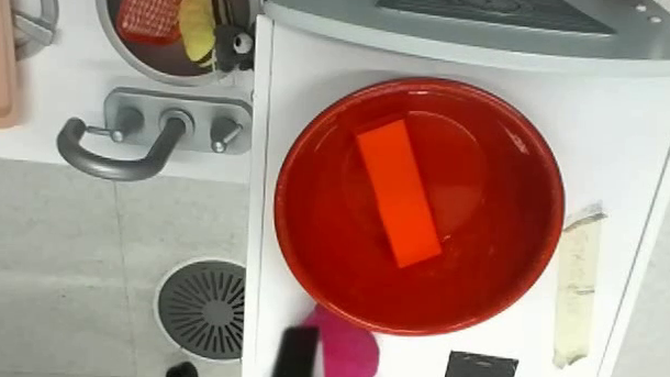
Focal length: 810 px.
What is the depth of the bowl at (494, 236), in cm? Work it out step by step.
True size ≈ 15.7 cm
Edges: (275, 207), (564, 207)
Apparent size = 564 − 275 = 289 px
Depth = focal length × true size / apparent size = 810 × 15.7 / 289 = 44.0 cm
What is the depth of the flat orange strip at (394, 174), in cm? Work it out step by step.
True size ≈ 8.7 cm
Edges: (379, 126), (421, 260)
Apparent size = √((421 − 379)² + (260 − 126)²) = 140 px
Depth = focal length × true size / apparent size = 810 × 8.7 / 140 = 50.3 cm
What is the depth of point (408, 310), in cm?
47.9
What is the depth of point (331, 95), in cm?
46.2
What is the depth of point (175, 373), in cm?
160.9
